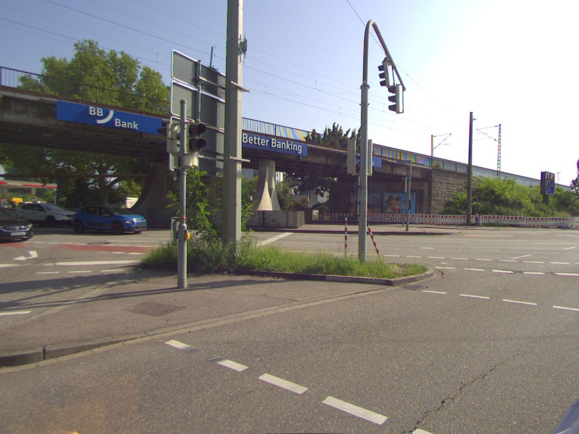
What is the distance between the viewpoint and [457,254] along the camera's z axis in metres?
11.4

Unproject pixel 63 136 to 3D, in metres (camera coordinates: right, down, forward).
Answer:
(-13.48, -4.61, 22.12)

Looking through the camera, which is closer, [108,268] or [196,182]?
[196,182]

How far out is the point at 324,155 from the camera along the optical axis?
3088 cm

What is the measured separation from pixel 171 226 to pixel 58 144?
1911 cm

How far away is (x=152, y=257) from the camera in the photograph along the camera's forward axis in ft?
31.0

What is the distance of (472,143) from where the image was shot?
36.8 m

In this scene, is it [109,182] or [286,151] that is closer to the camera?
[286,151]

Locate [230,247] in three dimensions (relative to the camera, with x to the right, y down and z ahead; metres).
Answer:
(-1.46, 0.74, 9.02)

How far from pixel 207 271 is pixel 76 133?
1904 cm

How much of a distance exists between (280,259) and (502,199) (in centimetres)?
4030

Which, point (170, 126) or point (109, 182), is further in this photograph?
point (109, 182)

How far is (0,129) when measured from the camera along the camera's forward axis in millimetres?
20355

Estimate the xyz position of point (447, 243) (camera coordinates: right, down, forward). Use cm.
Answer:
(685, 109, 1523)

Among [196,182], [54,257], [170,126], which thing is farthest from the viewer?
[54,257]

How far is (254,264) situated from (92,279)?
3.45m

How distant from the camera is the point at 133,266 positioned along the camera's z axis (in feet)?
31.1

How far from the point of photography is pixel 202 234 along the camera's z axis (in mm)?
8520

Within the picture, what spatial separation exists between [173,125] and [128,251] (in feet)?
19.7

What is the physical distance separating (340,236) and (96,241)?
11.1 meters

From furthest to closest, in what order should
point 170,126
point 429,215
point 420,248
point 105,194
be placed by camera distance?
1. point 105,194
2. point 429,215
3. point 420,248
4. point 170,126

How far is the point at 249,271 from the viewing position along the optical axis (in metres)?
8.41

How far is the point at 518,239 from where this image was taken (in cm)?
1725
